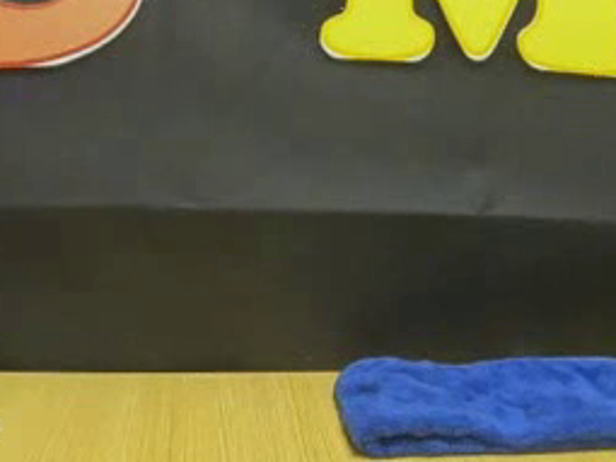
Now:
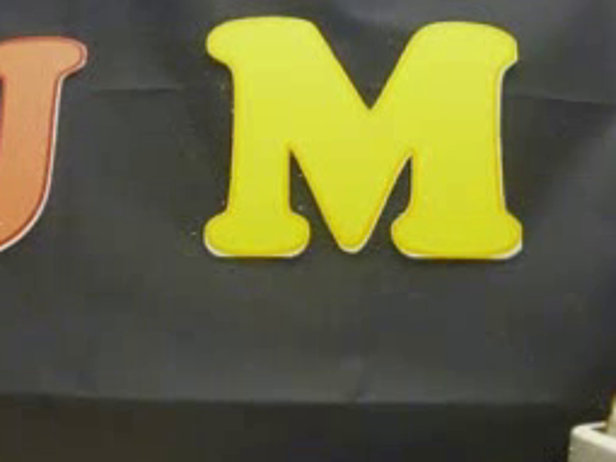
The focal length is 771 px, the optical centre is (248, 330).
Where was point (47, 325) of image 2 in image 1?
[147, 136]
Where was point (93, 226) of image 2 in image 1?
[193, 26]
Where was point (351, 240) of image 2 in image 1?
[477, 48]
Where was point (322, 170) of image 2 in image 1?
out of view
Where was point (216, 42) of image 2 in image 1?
out of view
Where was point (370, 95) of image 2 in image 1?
out of view
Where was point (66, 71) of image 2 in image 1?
out of view
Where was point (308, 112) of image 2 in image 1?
out of view
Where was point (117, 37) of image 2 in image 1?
out of view
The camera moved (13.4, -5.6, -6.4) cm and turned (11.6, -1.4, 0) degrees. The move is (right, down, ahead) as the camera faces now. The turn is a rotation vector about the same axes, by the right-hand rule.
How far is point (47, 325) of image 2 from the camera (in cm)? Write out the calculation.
In image 1: (147, 136)
Lens distortion: too large to triangulate
Depth by eye ≈ 79.2 cm
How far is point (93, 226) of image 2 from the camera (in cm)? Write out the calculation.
In image 1: (193, 26)
Lens distortion: too large to triangulate
Depth by eye ≈ 80.0 cm
